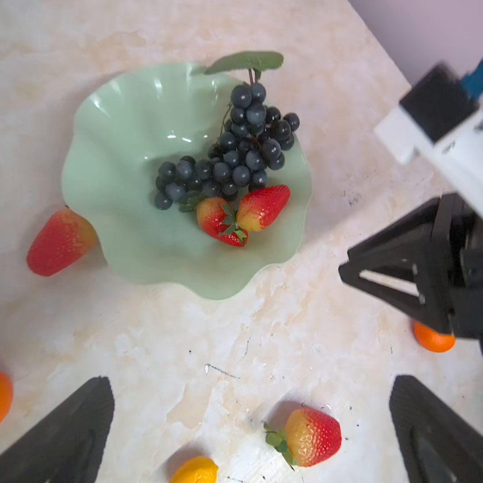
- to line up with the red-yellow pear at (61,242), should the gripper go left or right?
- left
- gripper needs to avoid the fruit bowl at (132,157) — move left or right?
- right
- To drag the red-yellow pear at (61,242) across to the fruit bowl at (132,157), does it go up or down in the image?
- up
